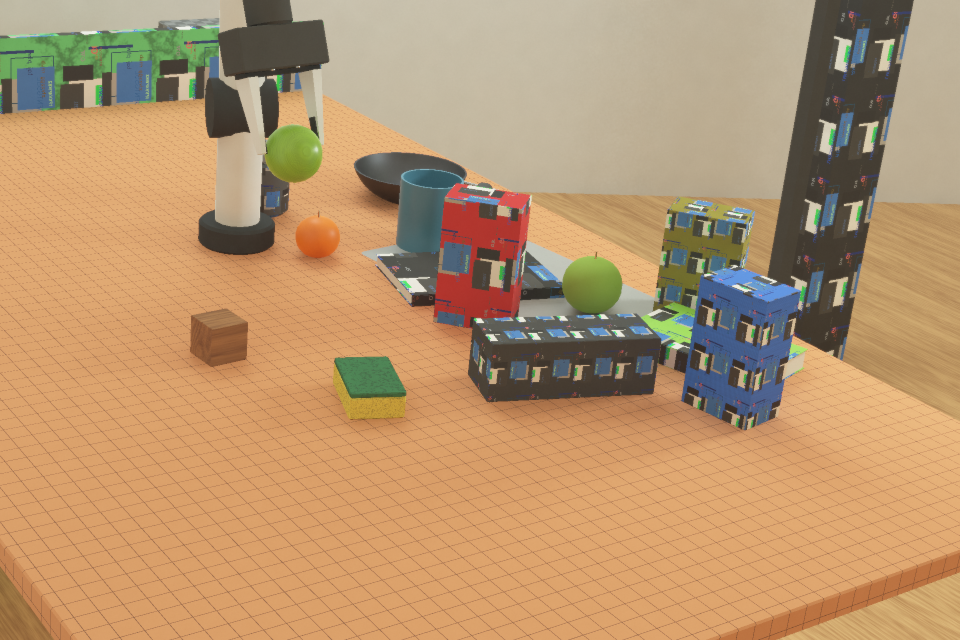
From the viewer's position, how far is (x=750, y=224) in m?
2.10

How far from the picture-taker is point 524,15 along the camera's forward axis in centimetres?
486.0

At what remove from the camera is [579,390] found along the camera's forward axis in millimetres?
1878

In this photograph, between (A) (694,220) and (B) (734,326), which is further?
(A) (694,220)

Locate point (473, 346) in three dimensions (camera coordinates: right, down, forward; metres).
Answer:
(-0.008, 0.031, 1.888)

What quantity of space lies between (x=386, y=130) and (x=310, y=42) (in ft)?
3.30

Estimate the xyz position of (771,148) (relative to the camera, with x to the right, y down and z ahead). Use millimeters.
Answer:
(953, -561, 5201)

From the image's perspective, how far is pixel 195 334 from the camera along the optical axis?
1879 mm

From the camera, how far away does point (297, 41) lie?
185.1 centimetres

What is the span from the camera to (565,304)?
215.7 cm

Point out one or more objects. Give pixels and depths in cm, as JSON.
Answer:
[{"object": "cube", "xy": [219, 337], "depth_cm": 185.6}]

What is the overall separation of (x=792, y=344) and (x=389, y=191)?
711 mm

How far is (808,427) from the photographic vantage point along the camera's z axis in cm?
186.7

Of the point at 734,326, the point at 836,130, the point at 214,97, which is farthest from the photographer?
the point at 836,130

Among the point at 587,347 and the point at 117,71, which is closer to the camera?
the point at 587,347

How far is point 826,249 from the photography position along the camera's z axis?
12.535ft

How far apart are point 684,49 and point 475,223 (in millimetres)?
3168

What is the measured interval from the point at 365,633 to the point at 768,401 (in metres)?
0.67
